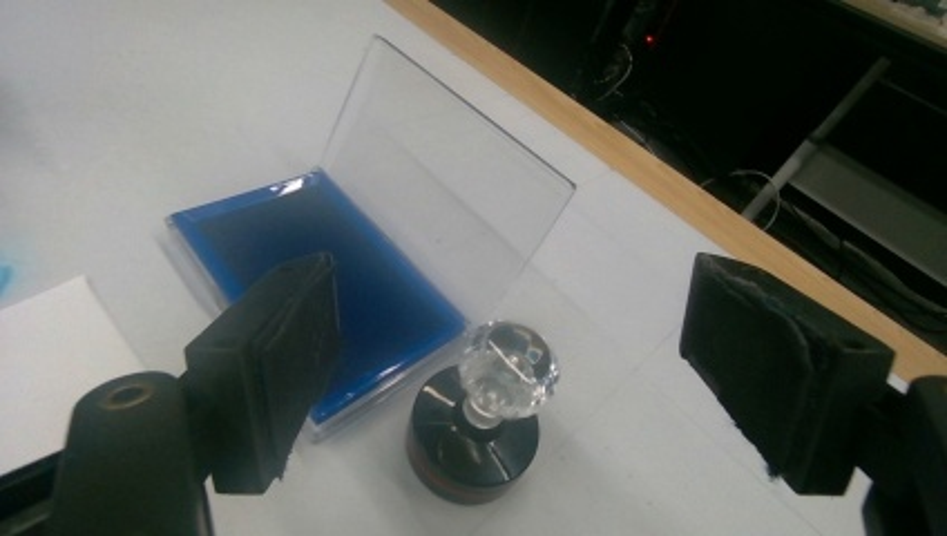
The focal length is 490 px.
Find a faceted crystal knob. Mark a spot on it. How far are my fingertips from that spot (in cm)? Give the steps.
Where the fingertips would meet: at (510, 296), depth ≈ 11.2 cm
Faceted crystal knob: at (508, 365), depth ≈ 15.7 cm
Forward = object depth - fingertip depth = 15.7 - 11.2 = 4.5 cm
Right of the fingertips ≈ 0.3 cm
Down from the fingertips ≈ 2.5 cm
Distance = √(forward² + right² + down²) = √(4.5² + 0.3² + 2.5²) = 5.2 cm
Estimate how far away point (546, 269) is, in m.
0.30
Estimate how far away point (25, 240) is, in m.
0.23
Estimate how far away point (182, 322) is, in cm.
21.6
